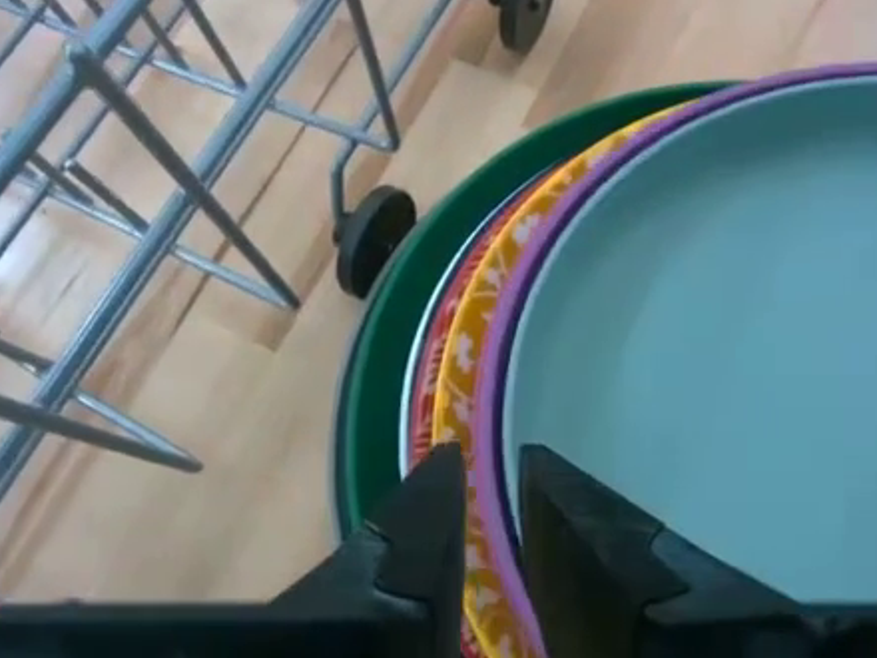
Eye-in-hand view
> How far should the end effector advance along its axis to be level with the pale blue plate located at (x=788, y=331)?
Approximately 0.065 m.
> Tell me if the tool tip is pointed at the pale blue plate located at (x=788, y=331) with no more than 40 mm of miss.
Nope.
